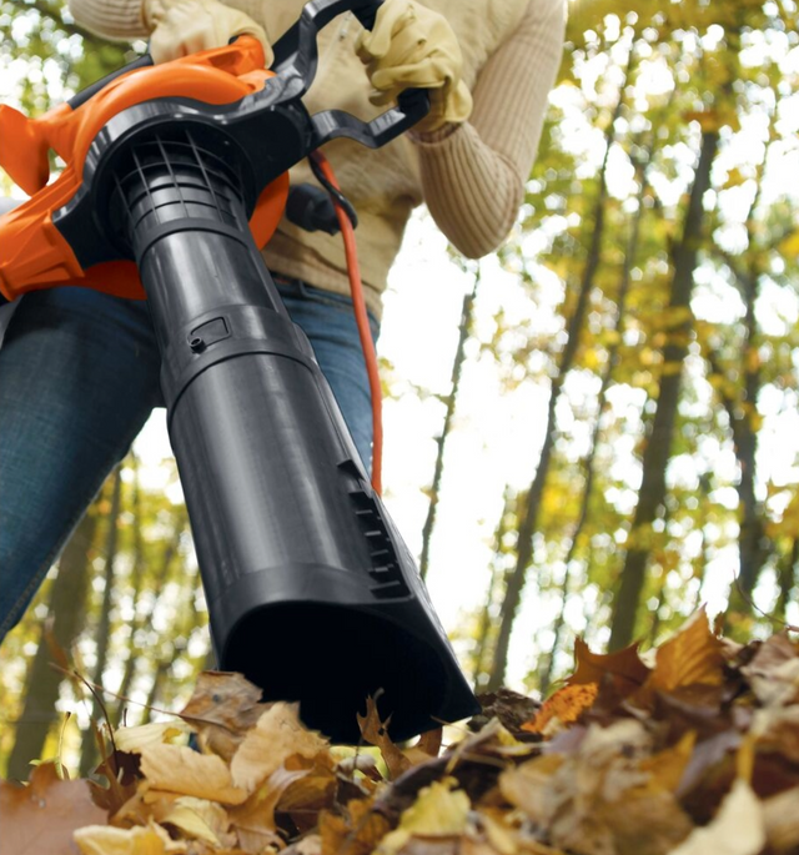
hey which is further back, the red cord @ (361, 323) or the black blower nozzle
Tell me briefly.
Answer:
The red cord lies farther out.
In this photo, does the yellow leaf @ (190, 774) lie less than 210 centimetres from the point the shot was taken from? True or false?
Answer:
True.
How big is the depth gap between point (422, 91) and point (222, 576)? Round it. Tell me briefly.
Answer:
Point (422, 91) sits 47 centimetres further back.
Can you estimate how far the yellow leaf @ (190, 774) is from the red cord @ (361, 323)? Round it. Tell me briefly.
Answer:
Looks like 65 centimetres.
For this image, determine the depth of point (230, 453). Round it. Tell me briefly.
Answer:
Around 114 centimetres.
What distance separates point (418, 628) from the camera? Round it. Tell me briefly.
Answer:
Its depth is about 109 centimetres.
